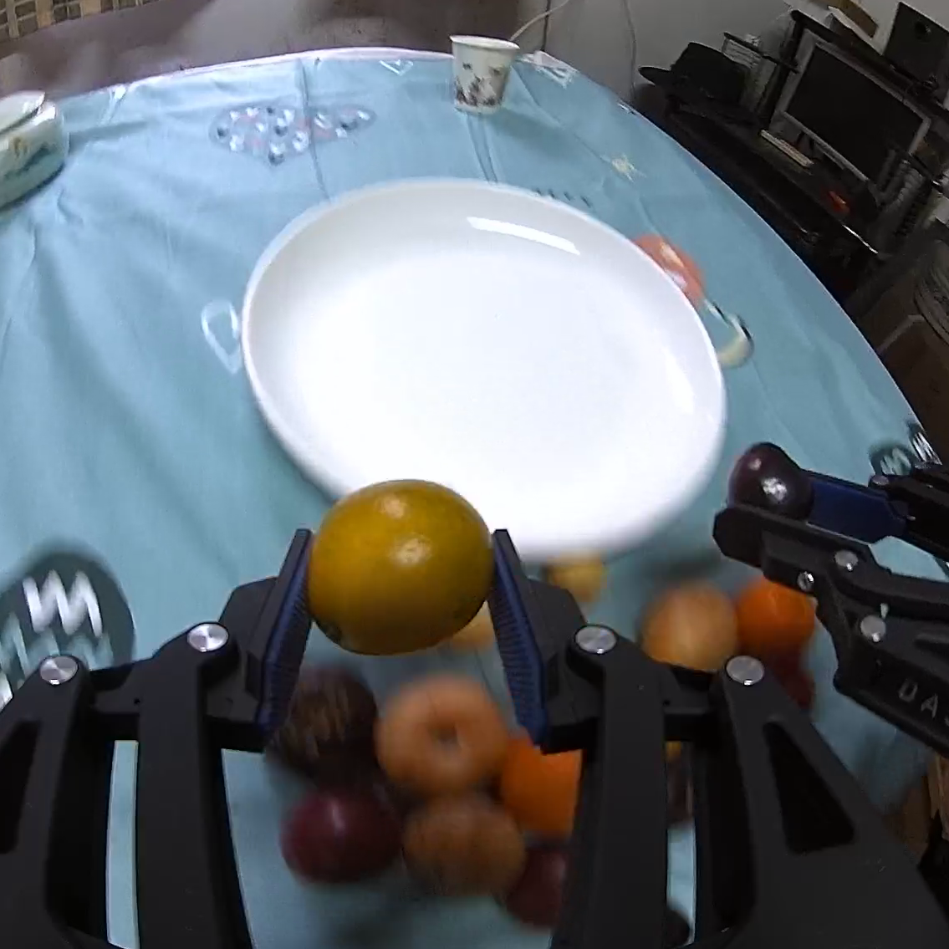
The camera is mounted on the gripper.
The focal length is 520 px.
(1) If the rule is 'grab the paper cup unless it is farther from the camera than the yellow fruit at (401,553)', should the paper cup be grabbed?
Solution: no
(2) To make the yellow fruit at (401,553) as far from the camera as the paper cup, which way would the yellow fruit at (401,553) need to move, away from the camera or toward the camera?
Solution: away from the camera
